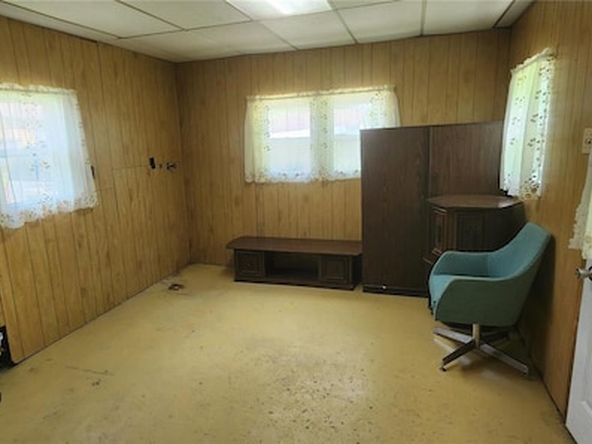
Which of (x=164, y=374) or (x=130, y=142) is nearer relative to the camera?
(x=164, y=374)

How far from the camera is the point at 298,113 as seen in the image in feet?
13.4

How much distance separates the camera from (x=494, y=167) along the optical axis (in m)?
3.22

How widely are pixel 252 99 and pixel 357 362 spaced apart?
113 inches

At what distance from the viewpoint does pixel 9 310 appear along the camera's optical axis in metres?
2.64

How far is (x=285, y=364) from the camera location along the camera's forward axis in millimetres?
2612

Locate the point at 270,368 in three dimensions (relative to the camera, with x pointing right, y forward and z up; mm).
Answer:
(-167, 2561, -953)

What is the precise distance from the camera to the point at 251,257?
4.15 meters

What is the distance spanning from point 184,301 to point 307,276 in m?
1.29

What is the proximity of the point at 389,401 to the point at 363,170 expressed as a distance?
78.3 inches

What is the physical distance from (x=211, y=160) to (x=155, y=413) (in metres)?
2.97

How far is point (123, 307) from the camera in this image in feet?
11.8

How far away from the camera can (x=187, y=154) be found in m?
4.60

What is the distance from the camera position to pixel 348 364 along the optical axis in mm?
2594

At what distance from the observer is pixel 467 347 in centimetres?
259

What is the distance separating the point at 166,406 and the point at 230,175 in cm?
278

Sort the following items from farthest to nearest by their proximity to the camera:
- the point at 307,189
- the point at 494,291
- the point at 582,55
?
the point at 307,189 → the point at 494,291 → the point at 582,55

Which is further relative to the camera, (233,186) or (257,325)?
(233,186)

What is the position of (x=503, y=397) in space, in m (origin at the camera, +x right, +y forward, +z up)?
(1.15, 2.23, -0.98)

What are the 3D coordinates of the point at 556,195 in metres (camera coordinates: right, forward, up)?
(1.42, 2.19, 0.14)

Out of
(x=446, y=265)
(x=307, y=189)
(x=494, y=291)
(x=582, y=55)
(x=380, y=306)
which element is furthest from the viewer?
(x=307, y=189)

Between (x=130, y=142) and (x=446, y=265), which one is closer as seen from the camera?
(x=446, y=265)

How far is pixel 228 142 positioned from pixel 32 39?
2.04 metres
